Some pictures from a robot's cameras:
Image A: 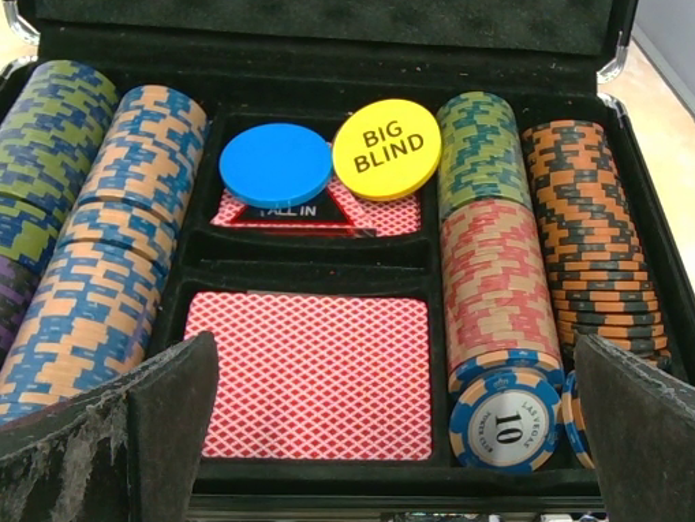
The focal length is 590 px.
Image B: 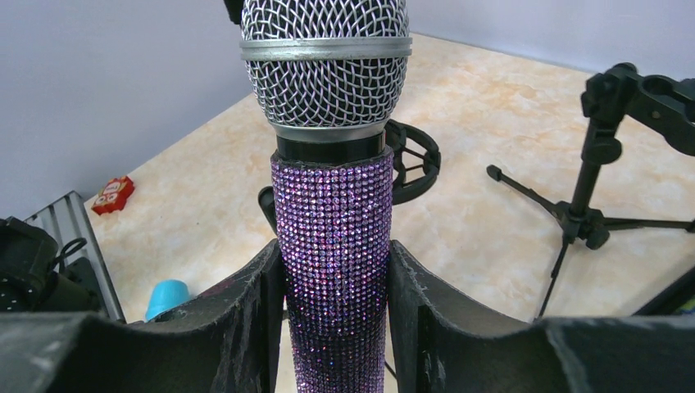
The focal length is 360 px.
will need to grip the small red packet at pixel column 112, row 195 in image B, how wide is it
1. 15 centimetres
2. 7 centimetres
2.

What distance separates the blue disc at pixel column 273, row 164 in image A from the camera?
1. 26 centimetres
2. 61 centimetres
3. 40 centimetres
1.

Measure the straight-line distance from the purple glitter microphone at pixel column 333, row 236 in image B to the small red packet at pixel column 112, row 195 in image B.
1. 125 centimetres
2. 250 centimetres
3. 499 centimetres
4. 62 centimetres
4.

